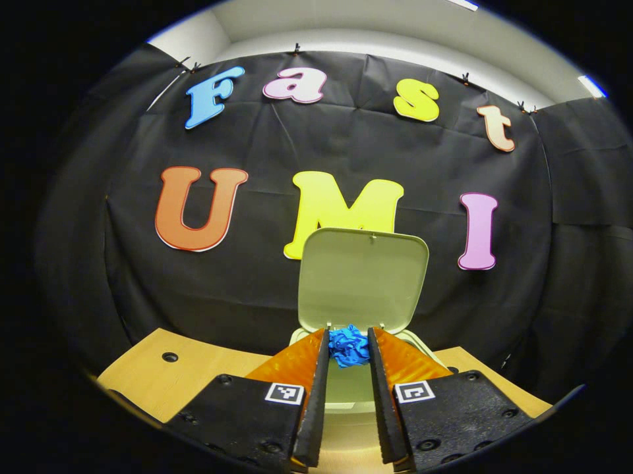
The camera is separated from the crumpled blue paper at (349,344) by 11.6 cm.
The camera is separated from the spot at pixel (337,139) by 60.5 cm.
The camera is separated from the spot at pixel (238,330) by 56.6 cm.
The camera is separated from the spot at pixel (472,362) by 43.5 cm.
The camera is separated from the spot at pixel (415,206) by 56.9 cm.
The camera is separated from the spot at pixel (327,141) by 60.6 cm.
The crumpled blue paper at (349,344) and the spot at pixel (472,362) are 70.2 cm apart.
The camera sees the spot at pixel (391,91) at a depth of 56.2 cm.
